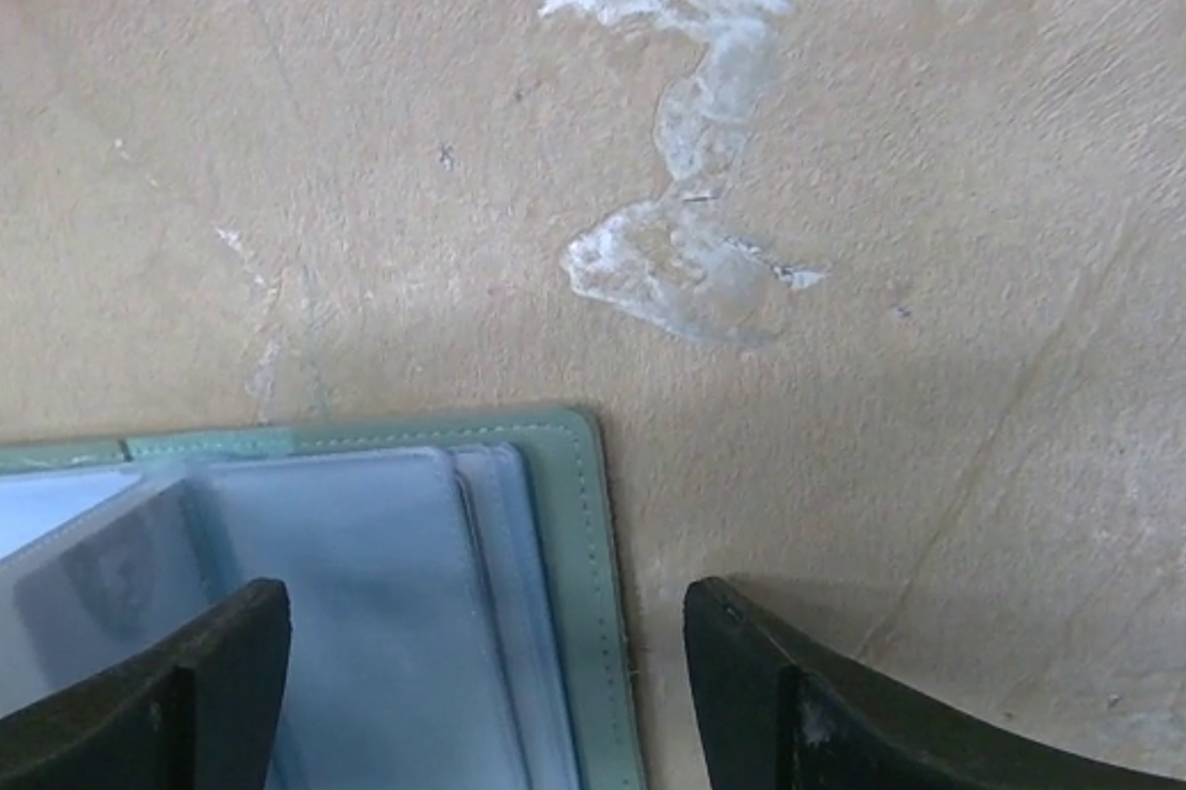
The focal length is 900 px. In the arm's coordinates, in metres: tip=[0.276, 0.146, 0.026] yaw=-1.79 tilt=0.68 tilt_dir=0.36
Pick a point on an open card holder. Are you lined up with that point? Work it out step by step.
Open card holder: pixel (399, 672)
Spot straight below the gripper: (491, 593)
Offset right in the picture ≈ -0.020 m
Offset up in the picture ≈ -0.021 m
Picture right, in the arm's axes = (cos(yaw), sin(yaw)) = (cos(-1.79), sin(-1.79)) = (-0.217, -0.976)
Picture up, in the arm's axes = (-sin(yaw), cos(yaw)) = (0.976, -0.217)
Move = offset right · picture right + offset up · picture up = -0.020 · (-0.217, -0.976) + (-0.021) · (0.976, -0.217) = (-0.016, 0.024) m
Target = tip + move = (0.276, 0.146) + (-0.016, 0.024) = (0.260, 0.170) m
Length of the move = √((-0.016)² + 0.024²) = 0.029 m
Lined up (within 0.02 m)? 0.029 ≥ 0.02, so no
